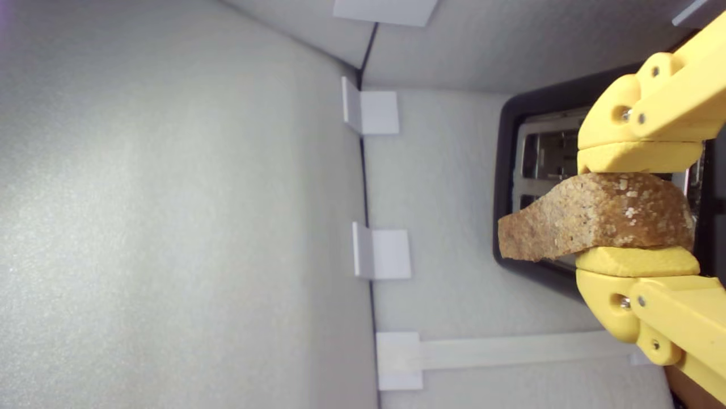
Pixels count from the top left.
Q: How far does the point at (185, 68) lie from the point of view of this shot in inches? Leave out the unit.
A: 17.7
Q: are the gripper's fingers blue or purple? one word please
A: yellow
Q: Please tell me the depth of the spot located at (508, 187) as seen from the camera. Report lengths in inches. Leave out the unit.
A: 22.4
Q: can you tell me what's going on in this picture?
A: a gripper is holding a rough brown object above a dark-rimmed opening, with pale grey panels and small white brackets around it.
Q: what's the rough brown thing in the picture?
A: it looks like a chunk of rock or something similar with a rough, grainy surface.
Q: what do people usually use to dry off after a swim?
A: a towel
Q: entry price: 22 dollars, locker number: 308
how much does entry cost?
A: entry costs 22 dollars.
